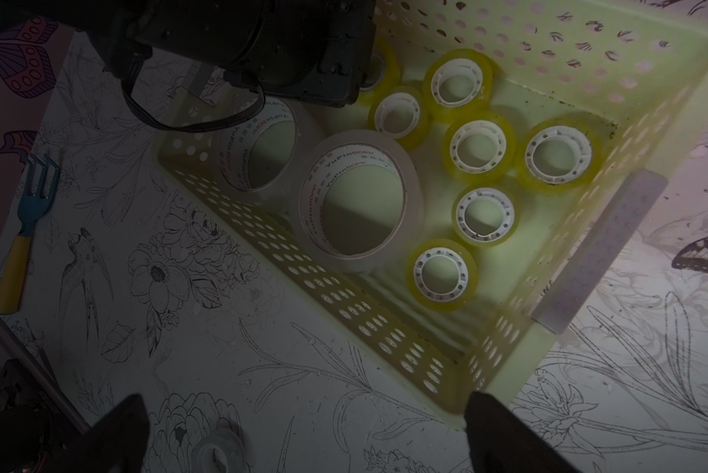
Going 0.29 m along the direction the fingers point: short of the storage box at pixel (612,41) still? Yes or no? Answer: No.
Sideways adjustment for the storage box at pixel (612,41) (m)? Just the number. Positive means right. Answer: 0.164
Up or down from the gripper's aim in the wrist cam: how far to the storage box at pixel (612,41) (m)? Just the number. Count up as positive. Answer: 0.090
